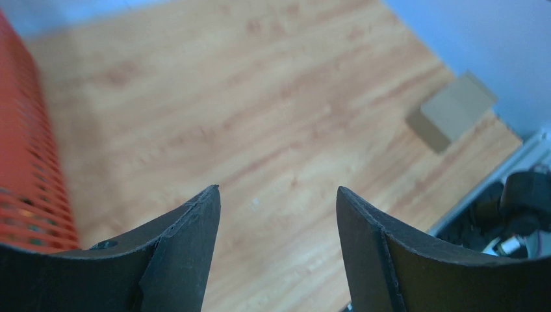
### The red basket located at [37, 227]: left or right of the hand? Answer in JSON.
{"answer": "left"}

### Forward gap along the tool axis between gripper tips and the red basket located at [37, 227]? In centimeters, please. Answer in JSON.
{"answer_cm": 4.5}

